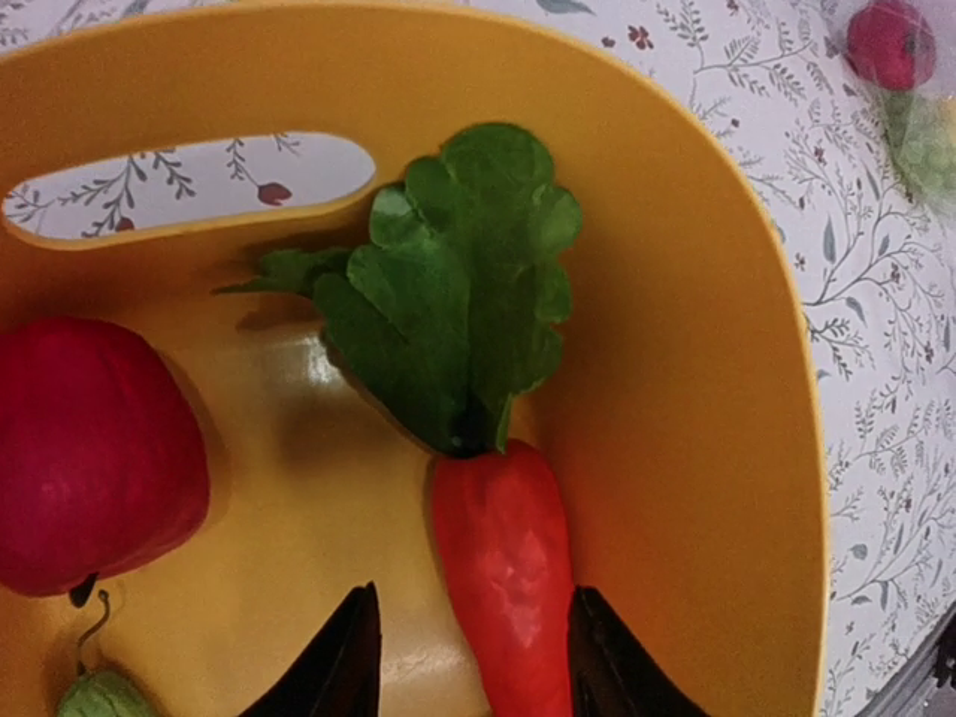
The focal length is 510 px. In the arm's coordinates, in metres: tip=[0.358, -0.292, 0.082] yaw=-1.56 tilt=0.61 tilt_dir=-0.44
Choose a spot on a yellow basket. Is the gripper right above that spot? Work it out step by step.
Yellow basket: pixel (675, 424)
Spot straight below the gripper: (410, 525)
Gap right in the image ≈ 0.044 m
Gap up in the image ≈ 0.038 m
Image right, in the arm's axes = (cos(yaw), sin(yaw)) = (cos(-1.56), sin(-1.56)) = (0.011, -1.000)
Image up, in the arm's axes = (-sin(yaw), cos(yaw)) = (1.000, 0.011)
Move = gap right × image right + gap up × image up = 0.044 × (0.011, -1.000) + 0.038 × (1.000, 0.011) = (0.038, -0.044) m
Goal = tip + move = (0.358, -0.292) + (0.038, -0.044) = (0.396, -0.336) m
Length of the move = √(0.038² + (-0.044)²) = 0.058 m
Lined up (within 0.02 m)? 0.058 ≥ 0.02, so no
